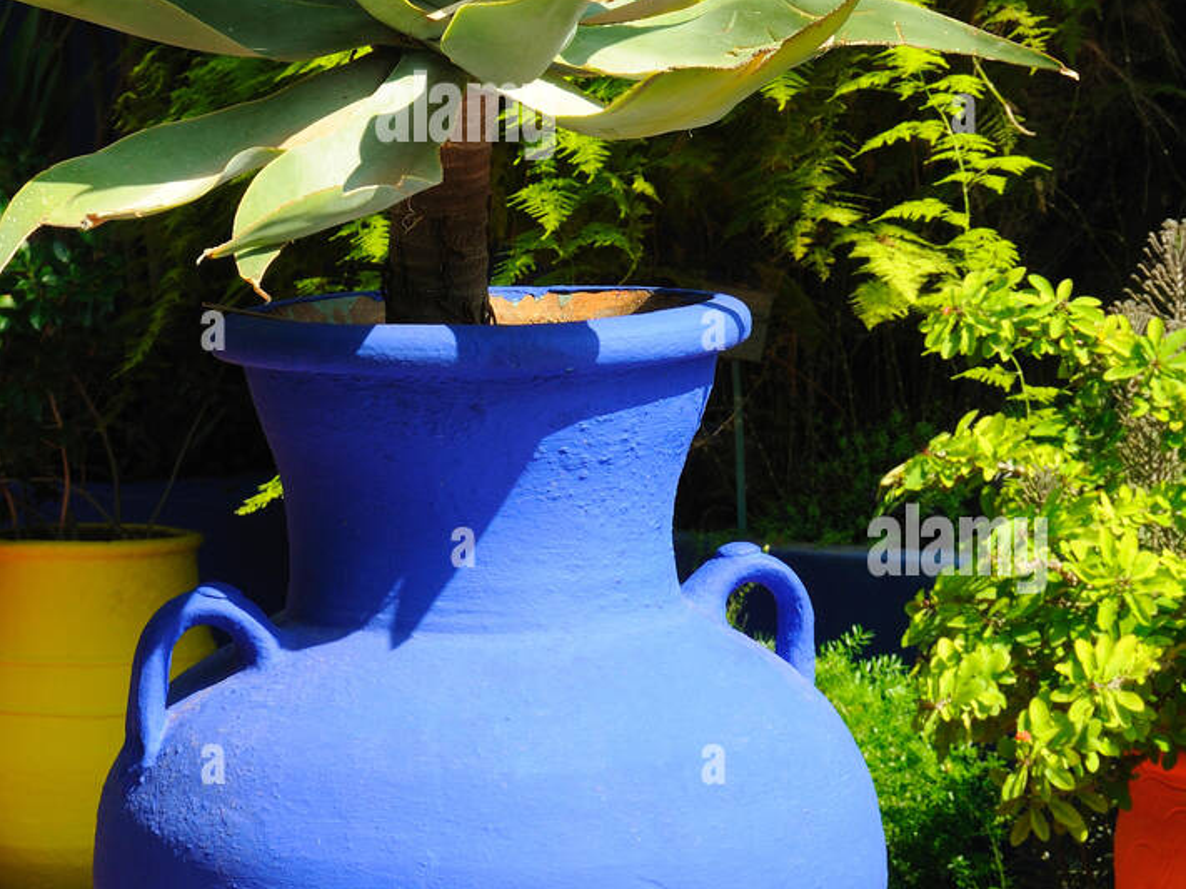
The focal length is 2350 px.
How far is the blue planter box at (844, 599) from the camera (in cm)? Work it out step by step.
Edges: (770, 550), (899, 651)
Real size ≈ 28.8 cm
Size in the image = √((899 - 770)² + (651 - 550)²) = 164 px
Depth = focal length · real size / size in the image = 2350 · 28.8 / 164 = 412.7 cm
